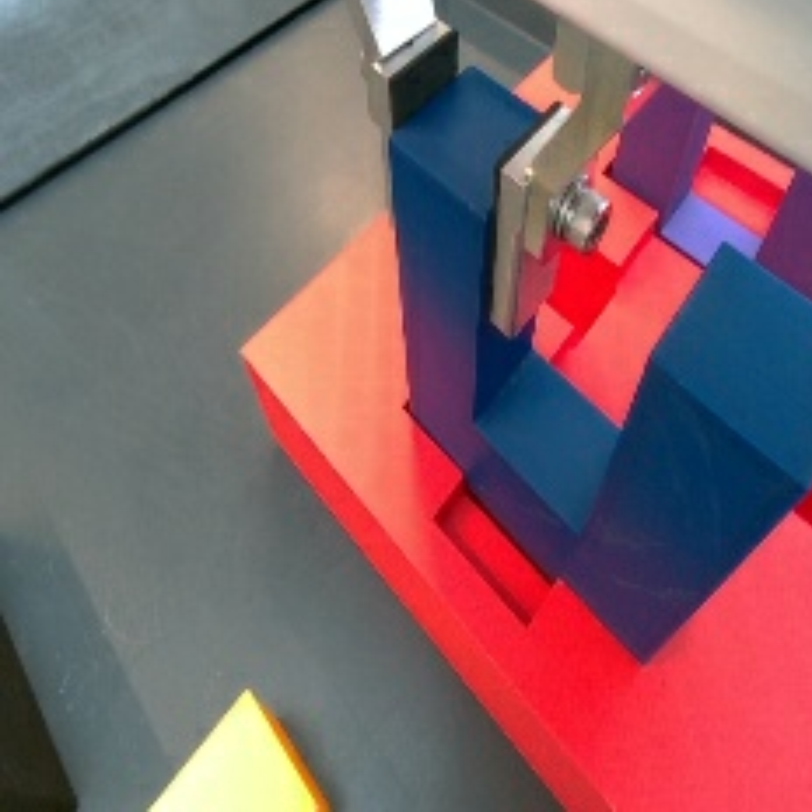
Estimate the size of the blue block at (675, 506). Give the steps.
Actual size ≈ 9.2 cm
Endpoints: (602, 621), (806, 303)
Apparent size = √((806 − 602)² + (621 − 303)²) = 378 px
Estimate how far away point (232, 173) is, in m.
0.35
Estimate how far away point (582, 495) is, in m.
0.16
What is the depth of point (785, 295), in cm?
10.9
